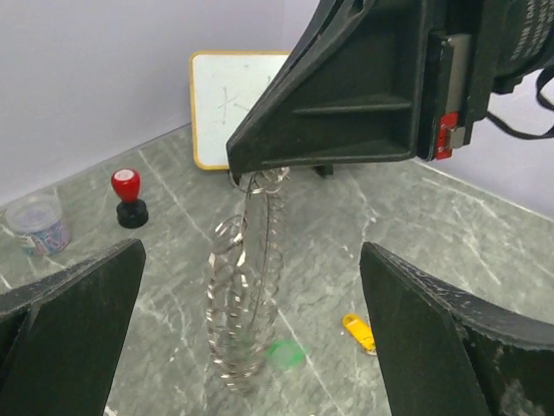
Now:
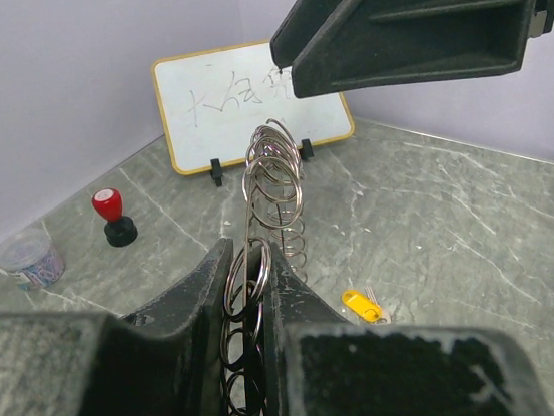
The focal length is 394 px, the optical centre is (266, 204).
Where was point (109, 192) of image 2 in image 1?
[130, 173]
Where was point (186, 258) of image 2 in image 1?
[194, 252]
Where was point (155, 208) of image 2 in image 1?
[169, 196]
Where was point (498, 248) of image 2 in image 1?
[501, 299]
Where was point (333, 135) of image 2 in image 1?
hidden
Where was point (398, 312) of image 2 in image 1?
hidden
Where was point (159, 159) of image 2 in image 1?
[179, 149]
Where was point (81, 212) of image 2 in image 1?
[94, 186]
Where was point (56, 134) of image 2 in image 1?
[84, 105]
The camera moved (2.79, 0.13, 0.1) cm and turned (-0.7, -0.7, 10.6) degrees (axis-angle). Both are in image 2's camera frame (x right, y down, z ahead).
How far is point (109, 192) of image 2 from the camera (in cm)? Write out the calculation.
Same point in image 1: (130, 173)
Lens distortion: small
Corrected for the turn = (130, 173) rotated by (0.7, 0.7, -10.6) degrees = (131, 193)
Parallax in x = 131 - 109 = 22 px
Pixels from centre = 131 - 266 = -135 px
Depth = (focal length * move right - pixels from centre * move ahead) / parallax = (394 * 2.79 - (-135) * 0.1) / 22 = (1099.26 - (-13.5)) / 22 = 1112.76 / 22 = 50.6 cm
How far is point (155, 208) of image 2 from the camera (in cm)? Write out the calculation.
Same point in image 1: (169, 196)
Lens distortion: small
Corrected for the turn = (169, 196) rotated by (0.7, 0.7, -10.6) degrees = (174, 209)
Parallax in x = 174 - 155 = 19 px
Pixels from centre = 174 - 266 = -92 px
Depth = (focal length * move right - pixels from centre * move ahead) / parallax = (394 * 2.79 - (-92) * 0.1) / 19 = (1099.26 - (-9.2)) / 19 = 1108.46 / 19 = 58.3 cm
